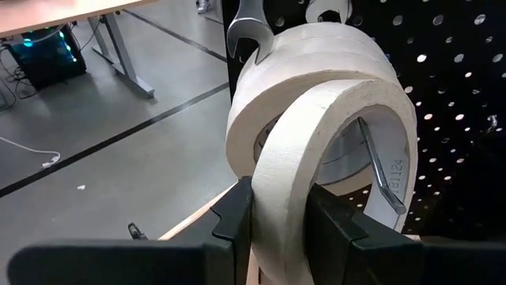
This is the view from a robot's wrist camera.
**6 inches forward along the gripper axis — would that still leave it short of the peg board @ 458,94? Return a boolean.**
false

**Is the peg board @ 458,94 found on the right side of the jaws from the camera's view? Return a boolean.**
true

